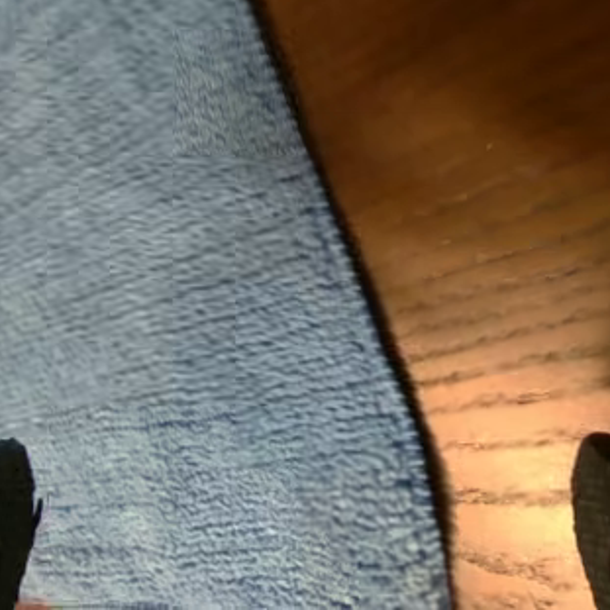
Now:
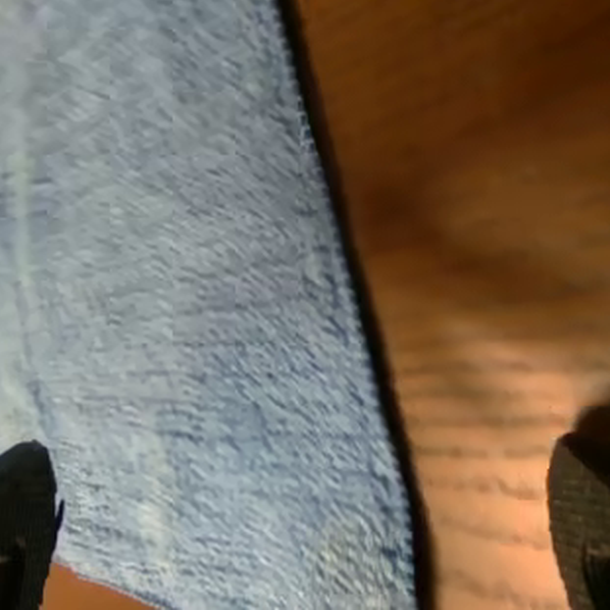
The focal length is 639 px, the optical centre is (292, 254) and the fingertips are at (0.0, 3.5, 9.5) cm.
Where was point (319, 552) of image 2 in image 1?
[333, 503]
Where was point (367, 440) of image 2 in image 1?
[372, 383]
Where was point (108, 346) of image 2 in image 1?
[72, 354]
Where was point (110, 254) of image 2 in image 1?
[67, 258]
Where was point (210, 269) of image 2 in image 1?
[188, 252]
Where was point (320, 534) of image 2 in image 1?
[331, 485]
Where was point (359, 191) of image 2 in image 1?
[335, 151]
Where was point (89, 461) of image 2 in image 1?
[55, 483]
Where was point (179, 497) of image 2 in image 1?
[172, 488]
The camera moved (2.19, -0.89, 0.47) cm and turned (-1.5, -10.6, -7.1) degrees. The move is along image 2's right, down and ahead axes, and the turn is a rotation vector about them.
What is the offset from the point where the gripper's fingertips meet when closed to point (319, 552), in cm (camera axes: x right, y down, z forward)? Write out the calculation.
Match in image 1: (333, 503)
Lens distortion: small
Without the rotation = (333, 503) rotated by (1.5, 10.6, 7.1) degrees = (422, 500)
Parallax in x = 422 - 319 = 103 px
Pixels from centre = 422 - 292 = 130 px
Depth = (focal length * move right - pixels from centre * move ahead) / parallax = (639 * 2.19 - 130 * 0.47) / 103 = (1399.41 - 61.1) / 103 = 1338.31 / 103 = 13.0 cm
Right of the camera = (x - centre x) * depth / focal length = (319 - 292) * 13.0 / 639 = 0.5 cm
Down from the camera = (y - centre y) * depth / focal length = (552 - 254) * 13.0 / 639 = 6.1 cm
Offset = (right, down, depth) - fingertips = (0.5, 6.1, 13.0) - (0.0, 3.5, 9.5) = (0.5, 2.6, 3.5) cm
Between the fingers? no
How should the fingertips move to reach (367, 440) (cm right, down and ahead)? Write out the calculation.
Match in image 1: (372, 383)
Lens distortion: small
Without the rotation = (372, 383) rotated by (1.5, 10.6, 7.1) degrees = (479, 387)
Parallax in x = 479 - 367 = 112 px
Pixels from centre = 479 - 292 = 187 px
Depth = (focal length * move right - pixels from centre * move ahead) / parallax = (639 * 2.19 - 187 * 0.47) / 112 = (1399.41 - 87.89) / 112 = 1311.52 / 112 = 11.7 cm
Right of the camera = (x - centre x) * depth / focal length = (367 - 292) * 11.7 / 639 = 1.4 cm
Down from the camera = (y - centre y) * depth / focal length = (440 - 254) * 11.7 / 639 = 3.4 cm
Offset = (right, down, depth) - fingertips = (1.4, 3.4, 11.7) - (0.0, 3.5, 9.5) = (1.4, -0.1, 2.2) cm
Between the fingers? no
